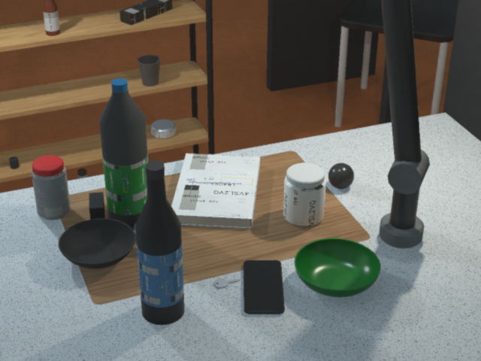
**What's the jar seen at (304, 195)'s width?**
About 0.3 ft.

**what is distance of the phone seen at (263, 287) to the camera**
About 5.2 ft.

**From the image, estimate how long the jar seen at (304, 195) really is.**
About 0.4 ft.

**What's the camera's distance to the bowl seen at (97, 243)?**
About 5.6 ft.

**Order the jar seen at (304, 195) and the bottle seen at (159, 253) by distance to the camera: which is closest?**
The bottle.

